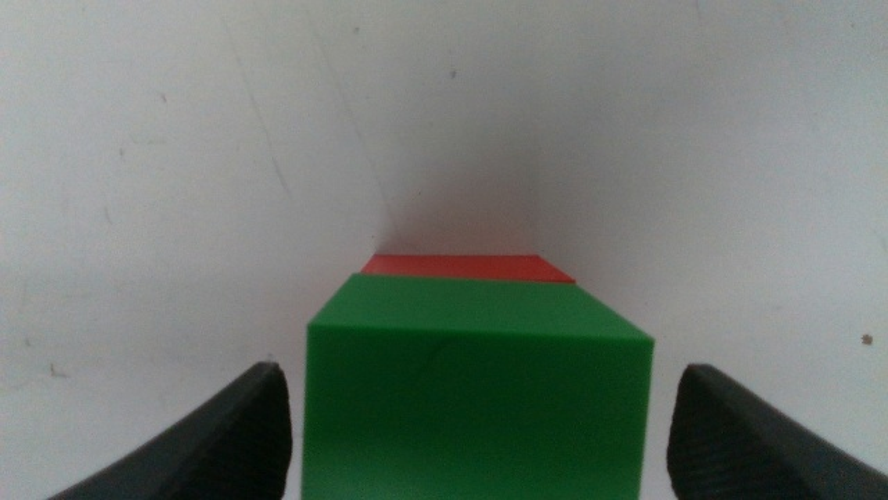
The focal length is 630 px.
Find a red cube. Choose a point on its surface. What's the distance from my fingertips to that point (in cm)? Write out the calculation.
Where the fingertips would meet: pixel (479, 416), depth ≈ 11.9 cm
Red cube: pixel (469, 267), depth ≈ 16.7 cm
Ahead = object depth - fingertip depth = 16.7 - 11.9 = 4.8 cm
Right of the fingertips ≈ 0.0 cm
Down from the fingertips ≈ -2.7 cm
Total distance = √(ahead² + right² + down²) = √(4.8² + 0.0² + (-2.7)²) = 5.5 cm
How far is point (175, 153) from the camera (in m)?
0.176
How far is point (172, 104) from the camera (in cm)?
17.4
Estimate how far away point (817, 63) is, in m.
0.178
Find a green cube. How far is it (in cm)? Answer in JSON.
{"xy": [476, 396], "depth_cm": 10.0}
